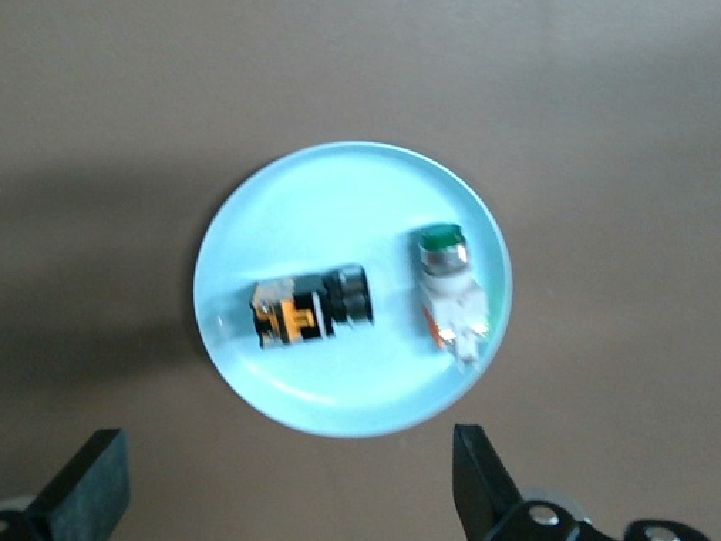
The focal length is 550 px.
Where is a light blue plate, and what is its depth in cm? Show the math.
Location: (332, 205)
Opposite edges: (194, 289), (511, 289)
Apparent size = 511 - 194 = 317 px
Physical size ~ 18.6 cm
Depth = focal length * physical size / apparent size = 550 * 18.6 / 317 = 32.3 cm
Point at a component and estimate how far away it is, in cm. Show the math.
Location: (300, 308)
Opposite edges: (254, 317), (369, 294)
Apparent size = sqrt((369 - 254)**2 + (317 - 294)**2) = 117 px
Physical size ~ 6.5 cm
Depth = focal length * physical size / apparent size = 550 * 6.5 / 117 = 30.6 cm
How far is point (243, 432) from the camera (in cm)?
36.3
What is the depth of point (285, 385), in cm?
34.9
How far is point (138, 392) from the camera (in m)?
0.352
